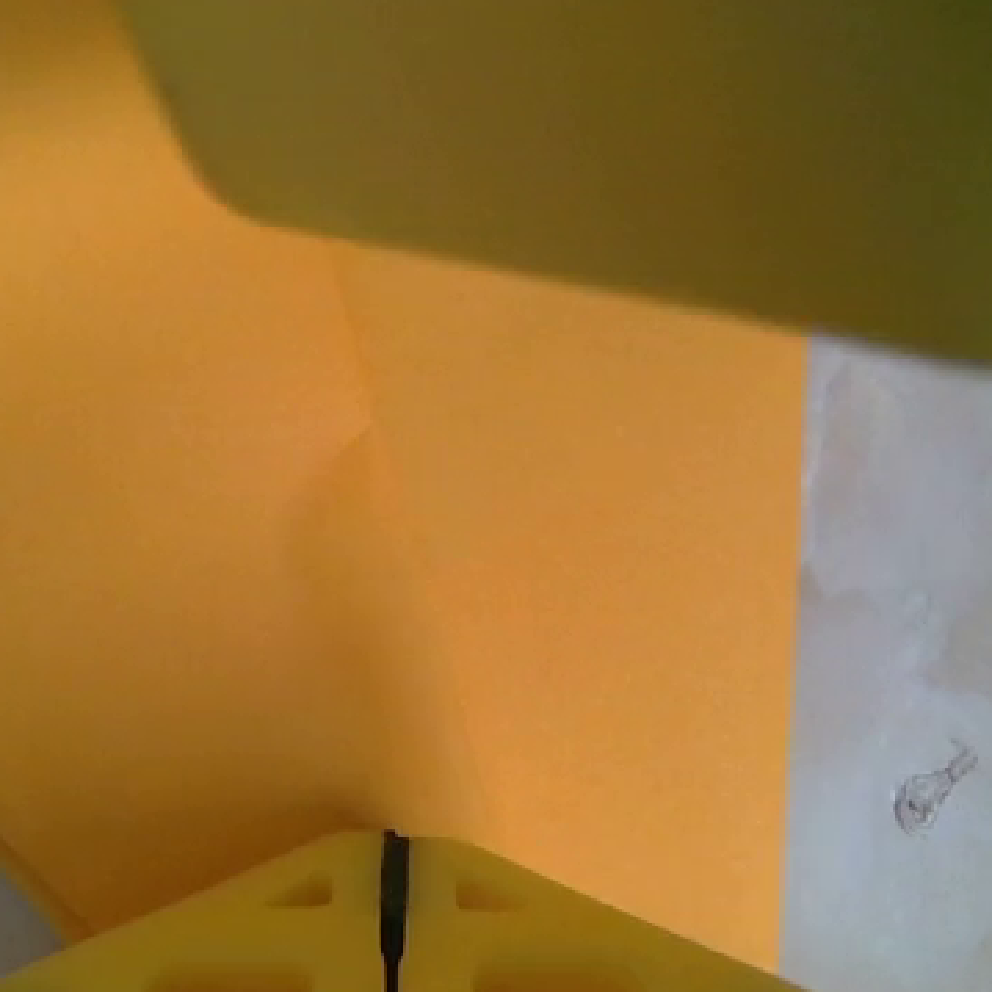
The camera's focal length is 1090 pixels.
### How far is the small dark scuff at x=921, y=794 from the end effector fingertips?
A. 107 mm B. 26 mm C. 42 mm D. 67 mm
D.

